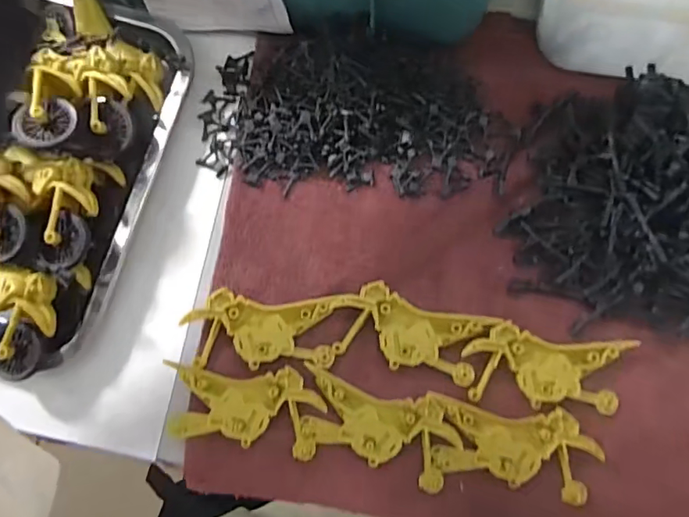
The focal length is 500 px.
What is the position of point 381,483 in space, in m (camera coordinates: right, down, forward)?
(0.024, 0.143, 0.321)

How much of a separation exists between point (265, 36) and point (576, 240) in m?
0.265

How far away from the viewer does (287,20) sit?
351 millimetres

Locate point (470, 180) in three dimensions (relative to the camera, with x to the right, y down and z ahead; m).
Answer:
(0.088, -0.055, 0.350)

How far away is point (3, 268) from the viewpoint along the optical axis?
12.68 inches

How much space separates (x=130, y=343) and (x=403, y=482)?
0.206 meters

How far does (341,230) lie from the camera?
0.348 metres

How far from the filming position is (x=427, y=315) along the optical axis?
12.95 inches

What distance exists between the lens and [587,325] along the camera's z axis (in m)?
0.328

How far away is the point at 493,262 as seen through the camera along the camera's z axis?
0.340 meters

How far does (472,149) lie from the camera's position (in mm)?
350

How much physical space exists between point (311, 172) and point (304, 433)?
0.576ft

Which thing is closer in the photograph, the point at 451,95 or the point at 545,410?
the point at 545,410

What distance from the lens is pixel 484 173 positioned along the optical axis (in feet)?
1.144

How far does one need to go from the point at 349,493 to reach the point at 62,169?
0.277 m

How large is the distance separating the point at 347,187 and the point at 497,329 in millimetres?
138

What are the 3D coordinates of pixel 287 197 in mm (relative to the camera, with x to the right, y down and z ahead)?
(-41, -43, 355)

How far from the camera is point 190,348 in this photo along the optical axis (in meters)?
0.347

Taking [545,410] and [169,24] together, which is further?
[169,24]

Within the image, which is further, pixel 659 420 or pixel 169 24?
pixel 169 24

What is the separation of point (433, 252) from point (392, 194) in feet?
0.163
